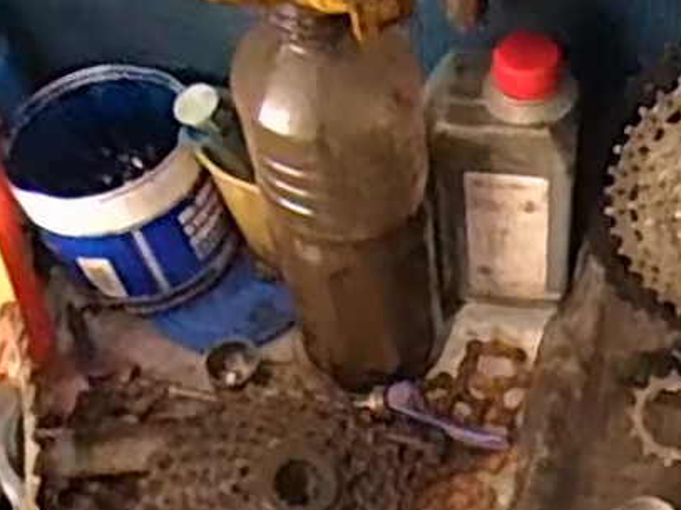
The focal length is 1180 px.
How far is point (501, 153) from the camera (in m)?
0.577
